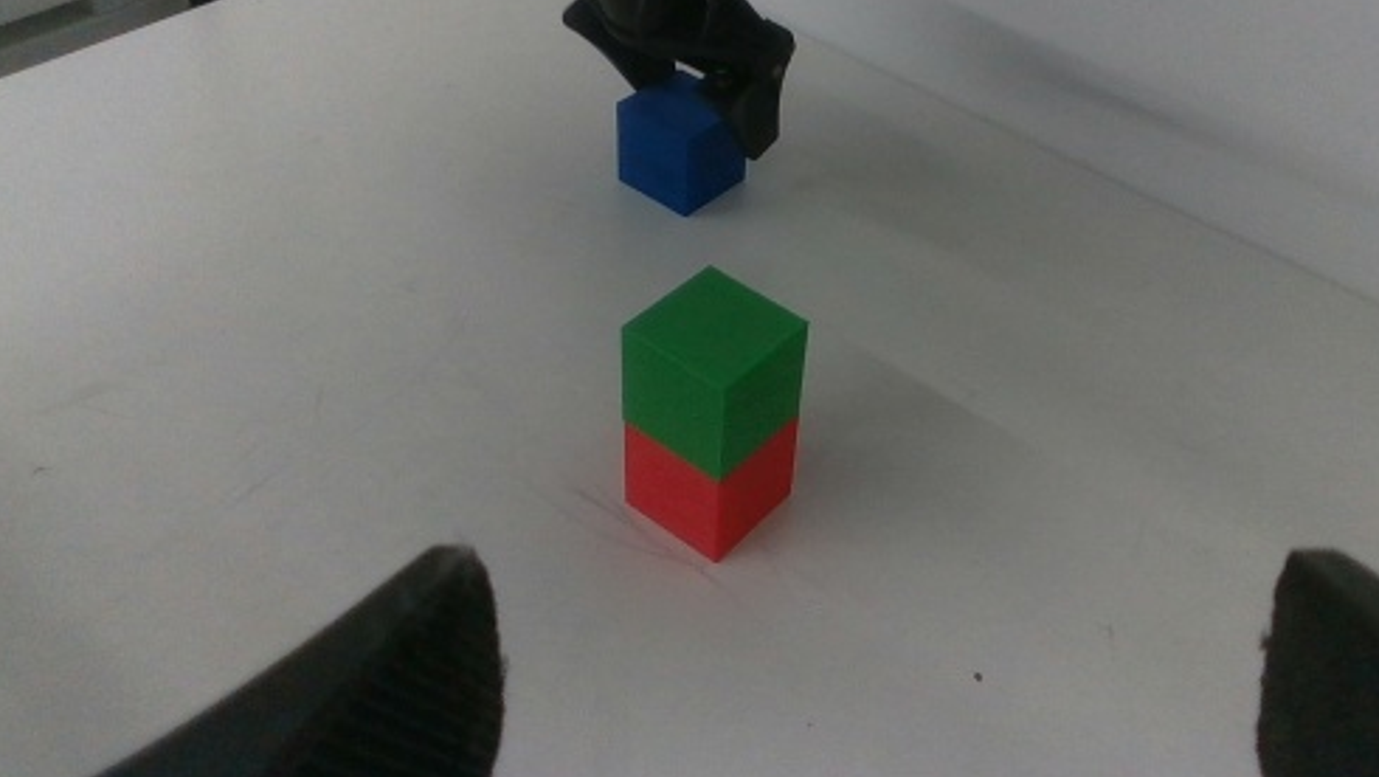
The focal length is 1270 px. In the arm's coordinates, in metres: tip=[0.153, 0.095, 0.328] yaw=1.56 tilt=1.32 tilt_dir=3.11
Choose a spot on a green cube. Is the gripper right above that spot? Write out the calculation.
Green cube: pixel (713, 344)
Spot straight below the gripper: below the picture
Gap right in the picture ≈ -0.028 m
Gap up in the picture ≈ 0.297 m
Picture right, in the arm's axes = (cos(yaw), sin(yaw)) = (cos(1.56), sin(1.56)) = (0.011, 1.000)
Picture up, in the arm's axes = (-sin(yaw), cos(yaw)) = (-1.000, 0.011)
Move = gap right × picture right + gap up × picture up = -0.028 × (0.011, 1.000) + 0.297 × (-1.000, 0.011) = (-0.297, -0.025) m
Target = tip + move = (0.153, 0.095) + (-0.297, -0.025) = (-0.144, 0.070) m
Distance to move = √((-0.297)² + (-0.025)²) = 0.298 m
Lined up (within 0.02 m)? 0.298 ≥ 0.02, so no
